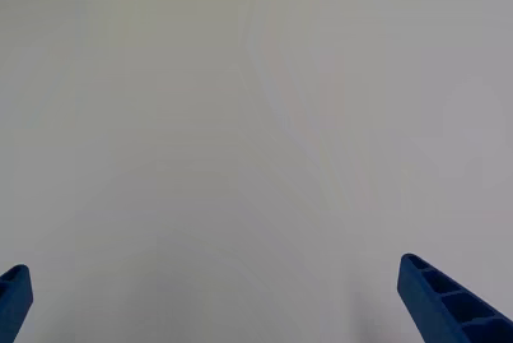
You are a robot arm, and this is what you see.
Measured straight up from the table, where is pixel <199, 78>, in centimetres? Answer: 0 centimeters
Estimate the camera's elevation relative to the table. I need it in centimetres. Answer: 19 centimeters
